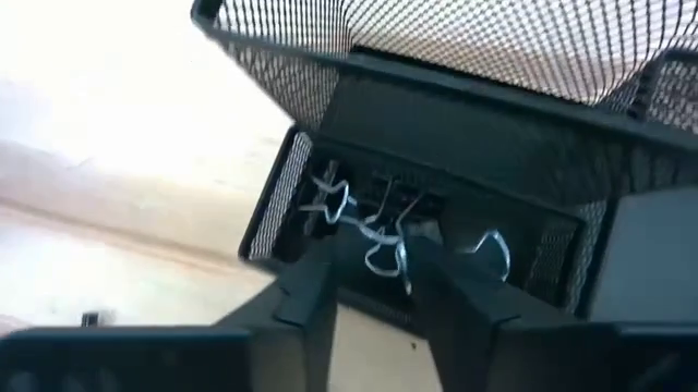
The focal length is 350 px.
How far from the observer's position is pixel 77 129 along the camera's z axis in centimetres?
20.0

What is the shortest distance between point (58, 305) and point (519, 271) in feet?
0.756

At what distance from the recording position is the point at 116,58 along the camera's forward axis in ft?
0.668

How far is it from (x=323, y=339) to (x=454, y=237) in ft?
0.320

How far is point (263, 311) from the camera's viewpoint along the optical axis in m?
0.061

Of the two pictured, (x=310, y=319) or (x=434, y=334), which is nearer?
(x=310, y=319)

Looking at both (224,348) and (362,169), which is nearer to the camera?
(224,348)

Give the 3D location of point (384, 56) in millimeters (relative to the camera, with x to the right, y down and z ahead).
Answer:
(19, -71, 181)

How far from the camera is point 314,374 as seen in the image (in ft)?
0.219

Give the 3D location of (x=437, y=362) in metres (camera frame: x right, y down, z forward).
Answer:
(0.022, 0.041, 0.085)

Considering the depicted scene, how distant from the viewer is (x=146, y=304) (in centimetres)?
17.9

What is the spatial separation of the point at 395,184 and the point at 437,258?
7.4 centimetres

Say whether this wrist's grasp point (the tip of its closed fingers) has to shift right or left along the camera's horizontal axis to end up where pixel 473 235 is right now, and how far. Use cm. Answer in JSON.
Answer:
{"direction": "right", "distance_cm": 4.5}

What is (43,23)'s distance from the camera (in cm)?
21.6

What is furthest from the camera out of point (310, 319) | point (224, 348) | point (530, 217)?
point (530, 217)

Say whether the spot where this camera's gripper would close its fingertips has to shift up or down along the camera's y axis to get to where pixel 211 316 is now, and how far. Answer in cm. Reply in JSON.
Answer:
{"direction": "down", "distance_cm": 4.1}

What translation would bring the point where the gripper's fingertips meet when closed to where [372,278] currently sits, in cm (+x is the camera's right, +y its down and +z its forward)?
(0.1, 1.8, 4.7)

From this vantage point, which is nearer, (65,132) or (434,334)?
(434,334)

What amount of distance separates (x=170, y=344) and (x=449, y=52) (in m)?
0.181

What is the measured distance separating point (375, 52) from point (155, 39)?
0.416 ft

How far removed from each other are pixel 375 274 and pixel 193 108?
0.131 meters

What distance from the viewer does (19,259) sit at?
0.194 metres

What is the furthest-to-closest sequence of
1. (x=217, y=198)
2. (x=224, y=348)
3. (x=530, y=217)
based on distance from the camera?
(x=217, y=198) > (x=530, y=217) > (x=224, y=348)

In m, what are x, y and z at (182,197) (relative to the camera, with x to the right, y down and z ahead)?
(-0.085, 0.002, 0.184)

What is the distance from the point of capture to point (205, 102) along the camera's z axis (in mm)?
190

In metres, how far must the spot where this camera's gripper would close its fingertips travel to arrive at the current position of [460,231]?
0.062

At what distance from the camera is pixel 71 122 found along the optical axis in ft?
0.661
